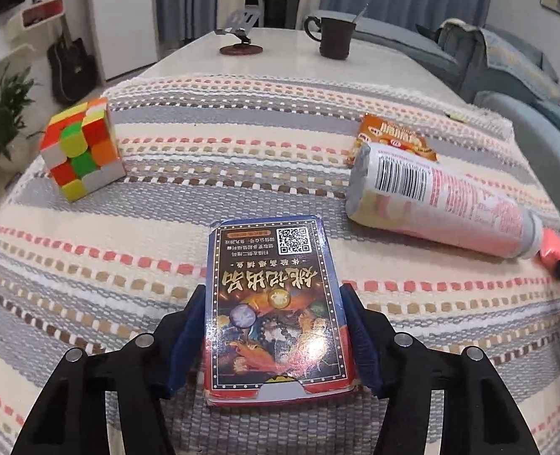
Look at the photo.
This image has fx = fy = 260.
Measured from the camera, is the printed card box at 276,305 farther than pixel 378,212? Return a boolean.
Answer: false
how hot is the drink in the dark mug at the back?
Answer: Can't tell, a photo doesn't show the temperature or even whether there's a drink in it.
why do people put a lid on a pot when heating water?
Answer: It keeps the heat and steam in, so the water boils faster.
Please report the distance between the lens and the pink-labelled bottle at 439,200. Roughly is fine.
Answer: ~12 centimetres
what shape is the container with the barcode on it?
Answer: roughly a cylinder
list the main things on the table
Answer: puzzle cube, printed box, pink and white container, orange wrapper, dark mug
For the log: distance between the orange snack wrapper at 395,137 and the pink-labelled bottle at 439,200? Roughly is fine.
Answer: ~13 centimetres
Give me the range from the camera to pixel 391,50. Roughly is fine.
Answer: ~71 centimetres
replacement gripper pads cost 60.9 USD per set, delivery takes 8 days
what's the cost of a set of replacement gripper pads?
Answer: A set costs 60.9 USD.
